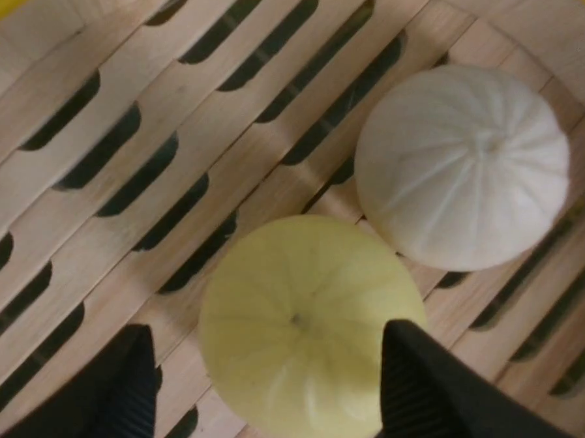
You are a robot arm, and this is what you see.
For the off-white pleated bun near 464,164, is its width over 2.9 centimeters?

Yes.

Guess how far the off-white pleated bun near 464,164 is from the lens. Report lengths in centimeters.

~13.7 centimeters.

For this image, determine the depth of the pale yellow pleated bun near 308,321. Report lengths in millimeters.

~133 millimeters.

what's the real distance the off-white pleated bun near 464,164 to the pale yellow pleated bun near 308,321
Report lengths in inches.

~2.0 inches.

